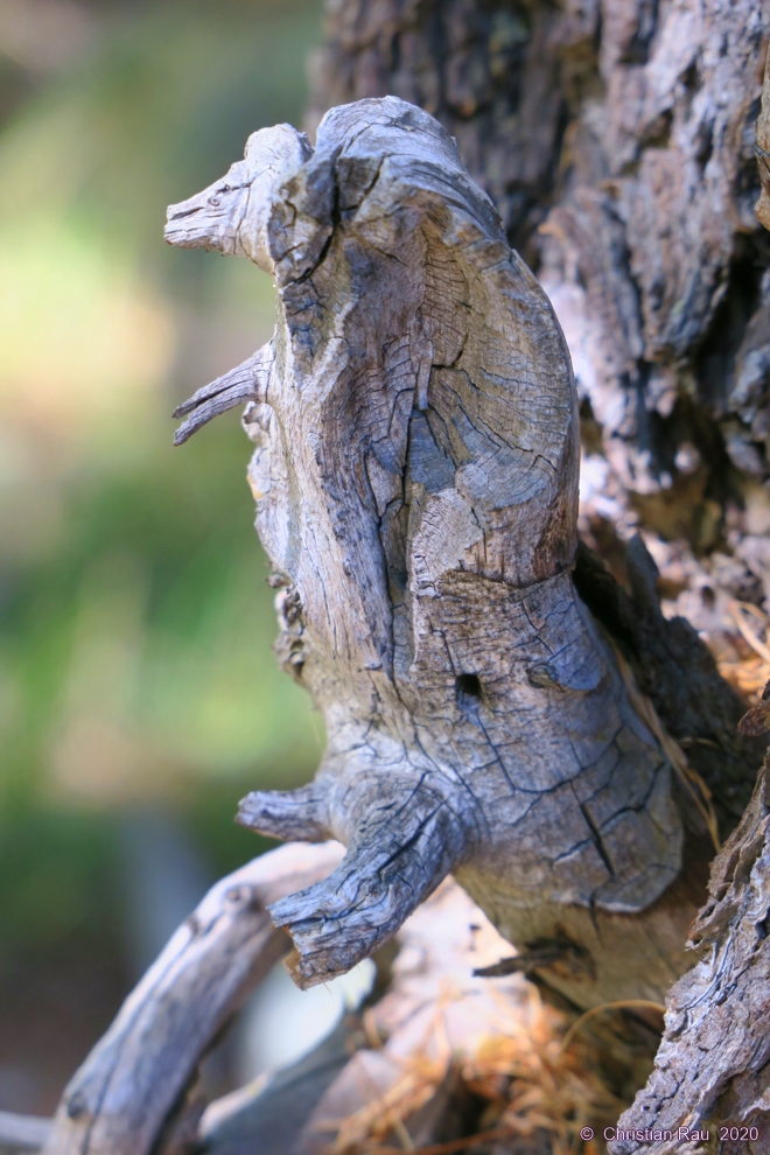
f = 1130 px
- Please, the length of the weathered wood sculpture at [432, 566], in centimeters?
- 30.0 cm
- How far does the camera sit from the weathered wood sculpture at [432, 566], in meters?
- 0.362 m
